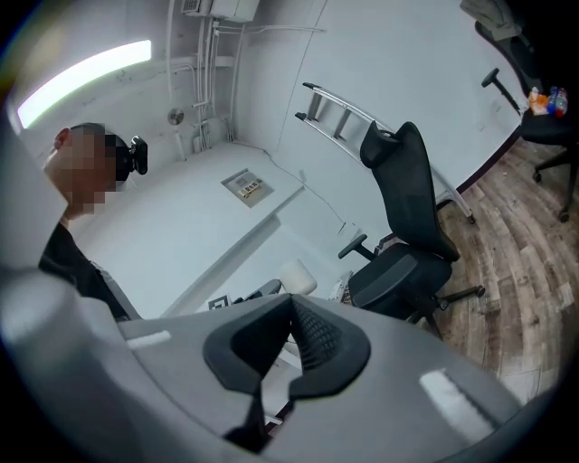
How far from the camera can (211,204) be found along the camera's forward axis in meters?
1.335

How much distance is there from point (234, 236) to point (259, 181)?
0.850 meters

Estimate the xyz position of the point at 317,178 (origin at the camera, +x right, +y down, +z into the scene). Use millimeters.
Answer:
(342, -635, 1736)

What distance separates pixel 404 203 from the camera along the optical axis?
55.5cm

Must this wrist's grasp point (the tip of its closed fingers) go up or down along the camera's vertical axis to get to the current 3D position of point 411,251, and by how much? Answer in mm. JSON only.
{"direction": "down", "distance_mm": 82}

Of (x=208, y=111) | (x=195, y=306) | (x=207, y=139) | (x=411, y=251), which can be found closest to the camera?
(x=411, y=251)

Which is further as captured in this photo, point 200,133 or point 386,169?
point 200,133

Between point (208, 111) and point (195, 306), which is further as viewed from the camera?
point (208, 111)

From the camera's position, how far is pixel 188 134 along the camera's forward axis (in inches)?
54.54

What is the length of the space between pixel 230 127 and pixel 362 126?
75.88 inches

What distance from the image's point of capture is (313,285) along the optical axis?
33.4cm

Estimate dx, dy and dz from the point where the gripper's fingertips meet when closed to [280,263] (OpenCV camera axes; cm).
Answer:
(-11.9, 33.2, 128.5)

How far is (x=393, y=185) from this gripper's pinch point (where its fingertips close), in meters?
0.791

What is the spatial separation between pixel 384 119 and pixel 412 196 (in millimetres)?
906

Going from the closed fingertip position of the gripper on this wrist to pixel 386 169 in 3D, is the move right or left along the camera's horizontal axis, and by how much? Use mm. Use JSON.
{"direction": "right", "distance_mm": 518}

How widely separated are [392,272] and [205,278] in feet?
4.531

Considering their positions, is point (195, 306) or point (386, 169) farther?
point (195, 306)

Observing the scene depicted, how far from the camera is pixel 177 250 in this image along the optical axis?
1.015 metres

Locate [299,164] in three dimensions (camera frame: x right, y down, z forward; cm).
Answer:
(10.6, -84.9, 176.2)

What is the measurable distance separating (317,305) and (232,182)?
5.954 feet

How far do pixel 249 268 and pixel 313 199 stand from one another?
3.931 ft

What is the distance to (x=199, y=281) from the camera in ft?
3.351

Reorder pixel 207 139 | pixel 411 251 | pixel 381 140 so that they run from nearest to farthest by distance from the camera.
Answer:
1. pixel 381 140
2. pixel 411 251
3. pixel 207 139

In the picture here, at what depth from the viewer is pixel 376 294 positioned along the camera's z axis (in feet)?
1.099

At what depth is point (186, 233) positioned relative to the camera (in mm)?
1111

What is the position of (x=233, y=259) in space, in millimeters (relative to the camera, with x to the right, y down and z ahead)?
(-576, 322, 1276)

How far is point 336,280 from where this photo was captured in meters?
1.456
